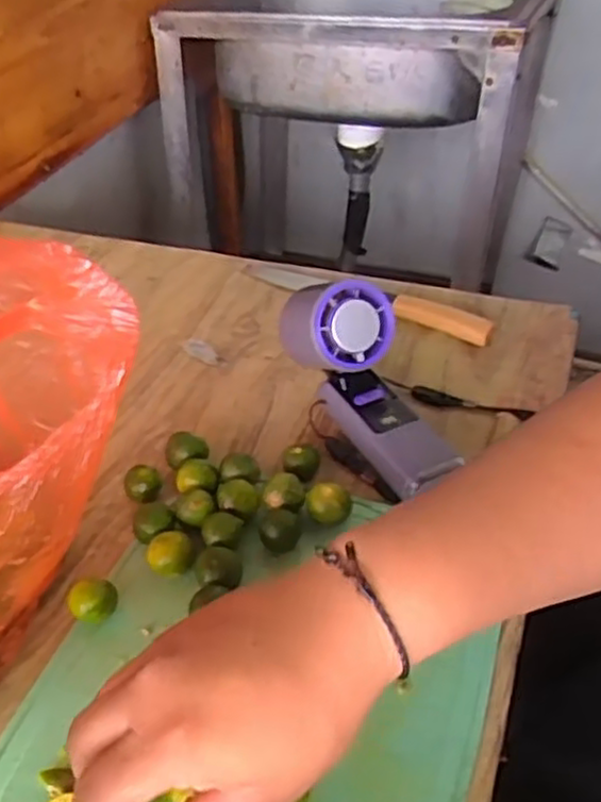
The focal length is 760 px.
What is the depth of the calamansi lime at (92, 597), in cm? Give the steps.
Edges: (65, 600), (118, 600)
Real size ≈ 2.8 cm
Size in the image = 118 - 65 = 53 px
Distance from the camera = focal length × real size / size in the image = 760 × 2.8 / 53 = 40.2 cm
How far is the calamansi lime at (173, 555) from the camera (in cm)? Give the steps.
Edges: (145, 552), (195, 552)
Real size ≈ 2.8 cm
Size in the image = 195 - 145 = 50 px
Distance from the camera = focal length × real size / size in the image = 760 × 2.8 / 50 = 42.6 cm
